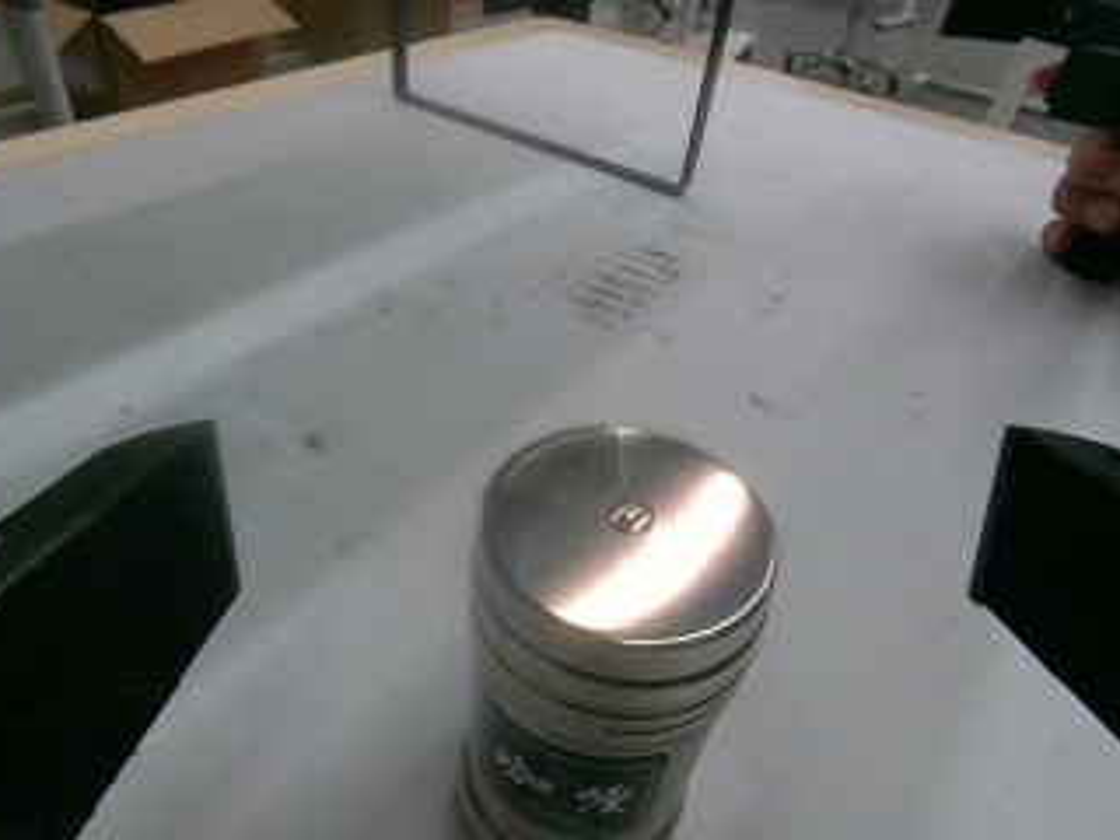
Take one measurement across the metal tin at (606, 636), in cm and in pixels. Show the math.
Physical size ≈ 3.6 cm
Edges: (475, 628), (755, 646)
Apparent size = √((755 − 475)² + (646 − 628)²) = 281 px
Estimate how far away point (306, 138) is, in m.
0.405
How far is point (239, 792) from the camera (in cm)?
14.7
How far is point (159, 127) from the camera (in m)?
0.398
